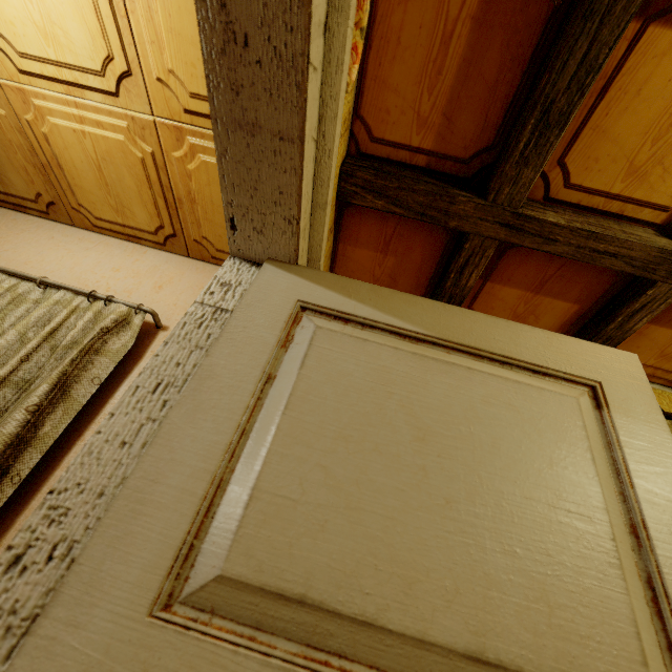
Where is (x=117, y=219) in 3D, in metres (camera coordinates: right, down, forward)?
(-1.40, -0.74, 2.16)

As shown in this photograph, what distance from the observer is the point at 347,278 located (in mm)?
1009

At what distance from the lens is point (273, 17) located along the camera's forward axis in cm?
61

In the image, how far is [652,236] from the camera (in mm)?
1404

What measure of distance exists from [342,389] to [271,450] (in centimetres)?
21

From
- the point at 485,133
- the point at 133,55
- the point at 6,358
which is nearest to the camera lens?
the point at 485,133

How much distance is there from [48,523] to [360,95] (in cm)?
161

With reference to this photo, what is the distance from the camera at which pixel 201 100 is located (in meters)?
1.50

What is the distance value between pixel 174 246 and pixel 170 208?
284 mm

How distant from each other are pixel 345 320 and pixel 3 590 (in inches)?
31.3

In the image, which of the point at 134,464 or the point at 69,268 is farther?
the point at 69,268

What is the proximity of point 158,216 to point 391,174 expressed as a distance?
1.46m

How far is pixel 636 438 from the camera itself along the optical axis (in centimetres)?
78

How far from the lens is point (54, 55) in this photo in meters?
1.51

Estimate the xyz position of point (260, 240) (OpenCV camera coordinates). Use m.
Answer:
(-0.22, -0.28, 0.99)

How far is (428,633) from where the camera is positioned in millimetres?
514

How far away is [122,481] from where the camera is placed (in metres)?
0.62

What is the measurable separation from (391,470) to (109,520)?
1.62 feet

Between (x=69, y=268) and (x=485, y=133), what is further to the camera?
(x=69, y=268)

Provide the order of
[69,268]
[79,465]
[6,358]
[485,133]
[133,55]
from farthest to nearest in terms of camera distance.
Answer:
[69,268] > [6,358] > [133,55] > [485,133] > [79,465]

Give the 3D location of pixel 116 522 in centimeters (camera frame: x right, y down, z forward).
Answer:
(-36, 31, 55)

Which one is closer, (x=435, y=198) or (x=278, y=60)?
(x=278, y=60)

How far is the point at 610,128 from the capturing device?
1.23 meters
